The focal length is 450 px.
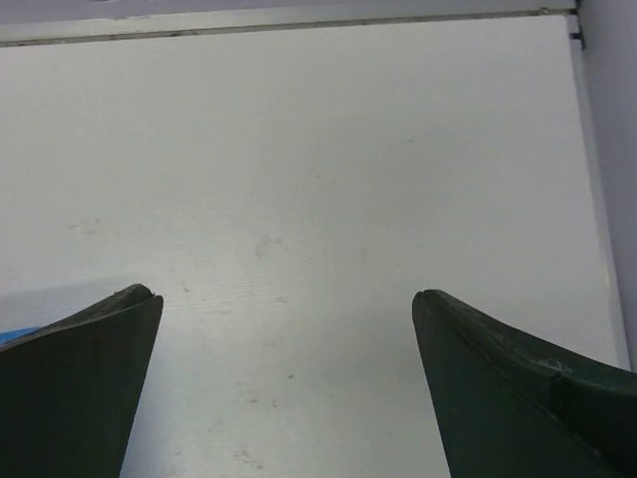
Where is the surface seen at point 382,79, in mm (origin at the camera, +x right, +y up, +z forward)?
(67, 167, 469)

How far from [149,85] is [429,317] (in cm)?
43.2

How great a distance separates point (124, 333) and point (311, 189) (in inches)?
13.53

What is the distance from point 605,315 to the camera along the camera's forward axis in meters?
0.44

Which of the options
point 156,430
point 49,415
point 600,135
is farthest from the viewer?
point 600,135

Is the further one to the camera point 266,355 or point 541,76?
point 541,76

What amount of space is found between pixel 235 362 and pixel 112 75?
32.9cm

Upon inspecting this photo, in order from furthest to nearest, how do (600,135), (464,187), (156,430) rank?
(600,135) → (464,187) → (156,430)

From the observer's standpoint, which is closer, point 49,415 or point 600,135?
point 49,415

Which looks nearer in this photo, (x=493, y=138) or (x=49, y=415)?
(x=49, y=415)

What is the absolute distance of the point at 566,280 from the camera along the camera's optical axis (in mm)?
443

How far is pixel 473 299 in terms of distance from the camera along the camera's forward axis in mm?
438

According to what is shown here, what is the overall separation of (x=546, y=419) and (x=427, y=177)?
0.40 m

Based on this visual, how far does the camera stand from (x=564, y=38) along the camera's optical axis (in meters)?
0.48

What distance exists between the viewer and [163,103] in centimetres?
45.9

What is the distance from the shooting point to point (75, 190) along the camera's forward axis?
0.44 meters

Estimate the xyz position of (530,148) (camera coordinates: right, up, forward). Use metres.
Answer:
(0.215, 0.092, 0.462)

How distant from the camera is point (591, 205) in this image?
0.46m

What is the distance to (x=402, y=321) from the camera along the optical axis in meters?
0.43

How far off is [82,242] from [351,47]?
0.34 m

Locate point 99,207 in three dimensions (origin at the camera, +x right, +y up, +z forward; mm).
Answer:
(-224, 32, 441)

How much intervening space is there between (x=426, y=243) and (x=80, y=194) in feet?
1.17

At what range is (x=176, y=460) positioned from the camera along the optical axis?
40.6 centimetres
